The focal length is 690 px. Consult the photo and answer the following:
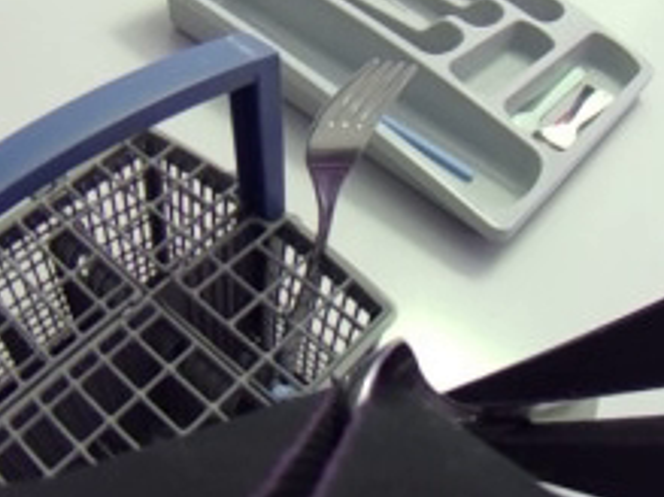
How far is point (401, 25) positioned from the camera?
55.9cm

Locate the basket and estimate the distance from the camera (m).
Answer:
(50, 319), 0.248 m

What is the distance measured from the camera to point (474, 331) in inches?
15.90

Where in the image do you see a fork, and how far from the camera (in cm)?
(353,128), 24.0 cm

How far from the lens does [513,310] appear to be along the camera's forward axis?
41.8cm

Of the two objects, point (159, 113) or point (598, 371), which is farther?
point (159, 113)

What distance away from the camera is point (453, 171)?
48.2 centimetres

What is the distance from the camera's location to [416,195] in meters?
0.468

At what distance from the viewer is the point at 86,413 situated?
228 mm

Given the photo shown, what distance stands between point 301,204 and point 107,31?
252 mm

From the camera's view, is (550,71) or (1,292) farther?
(550,71)

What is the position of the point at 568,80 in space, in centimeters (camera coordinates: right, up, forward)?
(20.7, 14.8, 56.8)

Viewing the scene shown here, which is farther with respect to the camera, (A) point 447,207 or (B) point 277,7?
(B) point 277,7

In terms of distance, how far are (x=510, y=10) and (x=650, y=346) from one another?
49.7 cm

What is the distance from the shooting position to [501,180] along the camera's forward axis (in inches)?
18.94

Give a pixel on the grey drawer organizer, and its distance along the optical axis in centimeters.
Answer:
[410, 16], 60.1 centimeters

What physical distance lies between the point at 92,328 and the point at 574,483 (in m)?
0.179

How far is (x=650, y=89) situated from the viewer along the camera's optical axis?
1.939 ft

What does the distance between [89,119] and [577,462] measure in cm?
14.3

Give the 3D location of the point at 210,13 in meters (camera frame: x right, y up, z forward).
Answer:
(-0.092, 0.173, 0.485)
